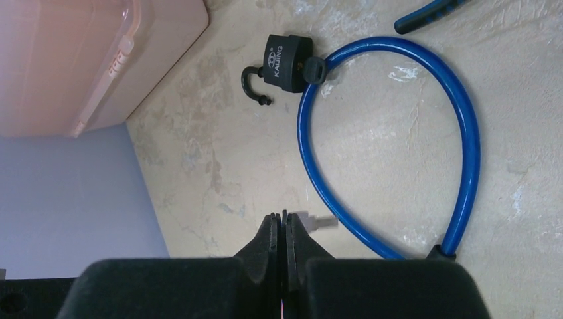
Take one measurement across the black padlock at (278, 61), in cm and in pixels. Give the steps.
Actual size ≈ 6.6 cm
Edge pixels: (269, 36), (290, 91)
Apparent size = √((290 - 269)² + (91 - 36)²) = 59 px
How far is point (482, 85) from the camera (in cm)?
21.8
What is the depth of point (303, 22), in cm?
30.5
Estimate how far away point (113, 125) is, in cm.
66.3
